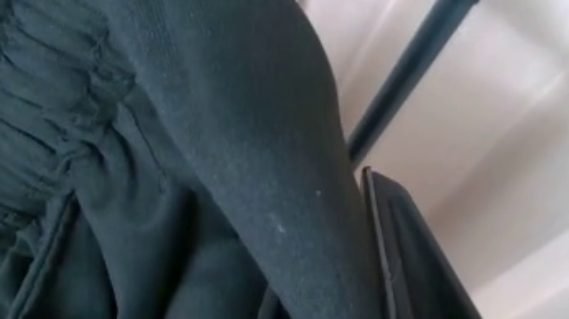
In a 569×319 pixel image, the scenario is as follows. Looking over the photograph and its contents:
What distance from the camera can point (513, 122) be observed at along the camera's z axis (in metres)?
0.582

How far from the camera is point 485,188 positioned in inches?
25.60

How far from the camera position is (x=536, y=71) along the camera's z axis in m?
0.537

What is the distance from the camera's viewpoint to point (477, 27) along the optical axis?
21.83 inches

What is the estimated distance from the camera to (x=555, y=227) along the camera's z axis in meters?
0.612

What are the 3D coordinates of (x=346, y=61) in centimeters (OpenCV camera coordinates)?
(7.8, -12.1, 68.0)

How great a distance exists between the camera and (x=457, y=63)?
23.22 inches

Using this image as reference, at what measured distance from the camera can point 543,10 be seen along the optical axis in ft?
1.657

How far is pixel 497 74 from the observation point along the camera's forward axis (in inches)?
22.36

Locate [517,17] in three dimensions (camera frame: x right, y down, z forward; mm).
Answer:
(227, -138, 524)

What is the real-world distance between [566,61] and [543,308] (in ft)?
1.160

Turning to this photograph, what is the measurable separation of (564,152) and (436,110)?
0.151 m

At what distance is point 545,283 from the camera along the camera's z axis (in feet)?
2.186

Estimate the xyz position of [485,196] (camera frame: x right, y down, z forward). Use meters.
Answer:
(0.253, 0.046, 0.656)

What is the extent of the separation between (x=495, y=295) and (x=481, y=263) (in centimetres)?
5.3
